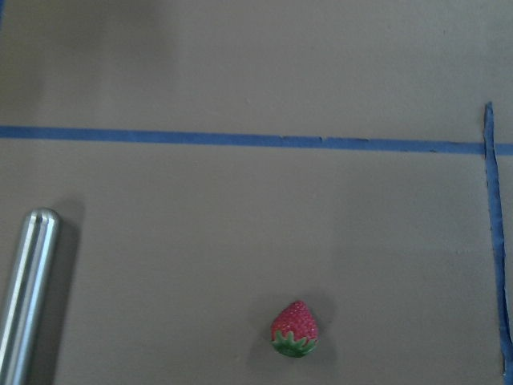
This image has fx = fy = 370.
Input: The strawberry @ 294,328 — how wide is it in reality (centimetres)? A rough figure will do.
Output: 3 centimeters
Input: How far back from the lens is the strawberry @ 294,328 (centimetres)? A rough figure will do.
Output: 24 centimeters
